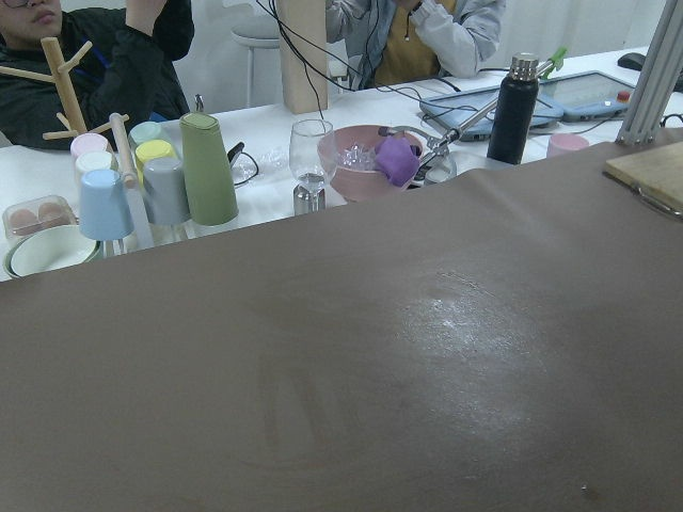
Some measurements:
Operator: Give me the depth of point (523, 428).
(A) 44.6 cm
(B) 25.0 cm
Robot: (A)
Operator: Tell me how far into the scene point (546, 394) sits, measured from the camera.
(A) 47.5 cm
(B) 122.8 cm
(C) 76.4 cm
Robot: (A)
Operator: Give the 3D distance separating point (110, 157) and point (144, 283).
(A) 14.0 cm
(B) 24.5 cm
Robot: (B)
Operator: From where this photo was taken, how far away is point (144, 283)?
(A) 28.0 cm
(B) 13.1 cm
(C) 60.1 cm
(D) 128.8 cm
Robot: (C)
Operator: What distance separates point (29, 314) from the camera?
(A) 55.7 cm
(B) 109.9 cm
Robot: (A)
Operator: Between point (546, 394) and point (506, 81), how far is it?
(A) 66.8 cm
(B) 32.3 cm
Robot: (A)
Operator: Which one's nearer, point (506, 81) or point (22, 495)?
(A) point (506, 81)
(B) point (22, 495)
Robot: (B)
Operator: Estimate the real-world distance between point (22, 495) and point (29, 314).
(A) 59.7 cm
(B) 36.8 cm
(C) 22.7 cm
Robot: (C)
